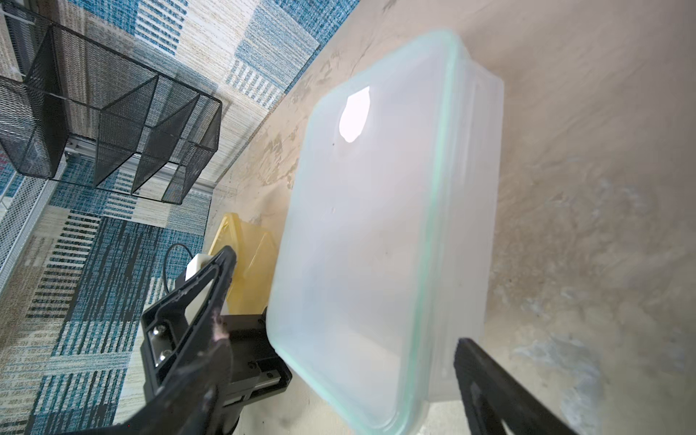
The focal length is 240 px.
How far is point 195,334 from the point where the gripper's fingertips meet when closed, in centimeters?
11.0

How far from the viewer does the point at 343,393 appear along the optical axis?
13.5 centimetres

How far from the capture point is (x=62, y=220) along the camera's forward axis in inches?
24.47

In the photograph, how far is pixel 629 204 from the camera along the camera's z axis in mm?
114

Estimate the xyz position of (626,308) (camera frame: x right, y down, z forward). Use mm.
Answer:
(125, 39, 108)

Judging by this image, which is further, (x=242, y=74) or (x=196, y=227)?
(x=196, y=227)

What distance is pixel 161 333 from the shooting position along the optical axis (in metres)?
0.17

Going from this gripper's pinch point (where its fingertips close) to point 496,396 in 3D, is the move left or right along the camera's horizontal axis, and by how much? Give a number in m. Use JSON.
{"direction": "right", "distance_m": 0.044}

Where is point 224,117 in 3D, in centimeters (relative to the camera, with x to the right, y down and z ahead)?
(-29.8, -22.6, 60.7)

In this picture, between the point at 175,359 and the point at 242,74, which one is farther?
the point at 242,74

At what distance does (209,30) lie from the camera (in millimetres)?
434

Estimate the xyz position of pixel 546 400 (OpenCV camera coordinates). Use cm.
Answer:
(10.0, 8.5, 12.1)

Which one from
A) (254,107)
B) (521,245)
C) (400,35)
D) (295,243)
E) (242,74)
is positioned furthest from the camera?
(254,107)

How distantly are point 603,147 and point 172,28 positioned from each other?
0.60 m

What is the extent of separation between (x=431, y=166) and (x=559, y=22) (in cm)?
13.0

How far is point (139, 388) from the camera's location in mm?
633

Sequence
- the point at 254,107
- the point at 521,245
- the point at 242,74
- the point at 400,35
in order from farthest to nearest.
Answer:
the point at 254,107 → the point at 242,74 → the point at 400,35 → the point at 521,245

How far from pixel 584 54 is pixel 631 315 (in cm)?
13.2

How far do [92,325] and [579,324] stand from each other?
91.3 cm

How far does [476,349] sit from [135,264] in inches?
35.00

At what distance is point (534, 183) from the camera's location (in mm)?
145

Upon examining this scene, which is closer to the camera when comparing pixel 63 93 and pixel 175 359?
pixel 175 359

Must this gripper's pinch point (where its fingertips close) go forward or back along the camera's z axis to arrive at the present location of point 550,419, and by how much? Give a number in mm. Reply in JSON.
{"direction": "back", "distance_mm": 35}

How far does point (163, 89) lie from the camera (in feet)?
1.68

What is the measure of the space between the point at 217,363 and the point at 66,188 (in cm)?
89.2

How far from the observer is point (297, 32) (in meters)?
0.43

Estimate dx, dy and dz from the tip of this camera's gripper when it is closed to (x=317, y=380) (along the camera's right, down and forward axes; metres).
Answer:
(-0.017, 0.044, 0.055)
